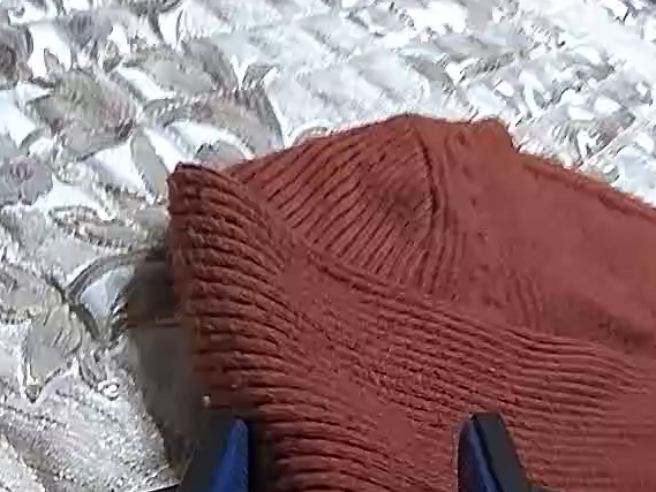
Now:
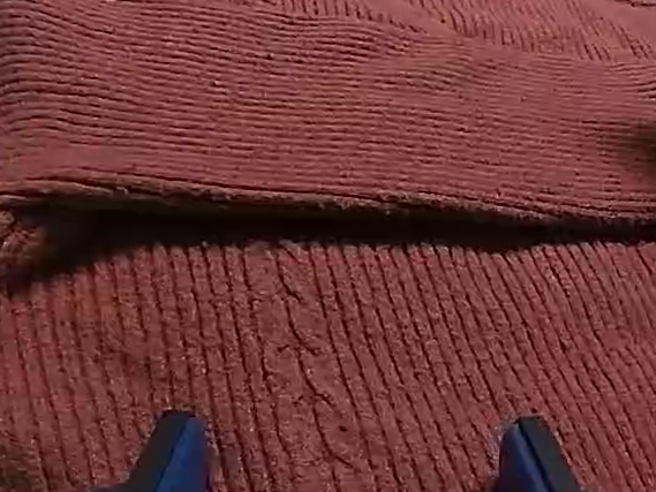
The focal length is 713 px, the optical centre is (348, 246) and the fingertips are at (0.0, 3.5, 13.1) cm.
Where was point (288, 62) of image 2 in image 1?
[536, 410]
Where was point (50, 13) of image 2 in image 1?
[283, 303]
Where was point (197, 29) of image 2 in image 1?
[443, 352]
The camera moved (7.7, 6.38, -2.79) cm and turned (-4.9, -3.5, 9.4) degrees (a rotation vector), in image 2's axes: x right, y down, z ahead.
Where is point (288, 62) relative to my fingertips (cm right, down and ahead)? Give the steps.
In image 1: (536, 410)
Lens distortion: small
Without the rotation = (536, 410) rotated by (4.9, 3.5, -9.4) degrees = (600, 313)
Parallax in x = 600 - 288 = 312 px
Pixels from centre = 600 - 348 = 252 px
Depth = (focal length * move right - pixels from centre * move ahead) / parallax = (713 * 7.7 - 252 * (-2.79)) / 312 = (5490.1 - (-703.08)) / 312 = 6193.18 / 312 = 19.8 cm
Right of the camera = (x - centre x) * depth / focal length = (288 - 348) * 19.8 / 713 = -1.7 cm
Down from the camera = (y - centre y) * depth / focal length = (62 - 246) * 19.8 / 713 = -5.1 cm
Offset = (right, down, depth) - fingertips = (-1.7, -5.1, 19.8) - (0.0, 3.5, 13.1) = (-1.7, -8.6, 6.7) cm
If I closed now, would that point be between the fingertips? no
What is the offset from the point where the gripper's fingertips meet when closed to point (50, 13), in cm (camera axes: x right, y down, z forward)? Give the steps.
In image 1: (283, 303)
Lens distortion: too large to triangulate
Depth ≈ 17.3 cm
Right of the camera ≈ -8.1 cm
Down from the camera ≈ -6.3 cm
Offset = (right, down, depth) - fingertips = (-8.1, -6.3, 17.3) - (0.0, 3.5, 13.1) = (-8.1, -9.8, 4.2) cm
If I closed now, would that point be between the fingertips? no
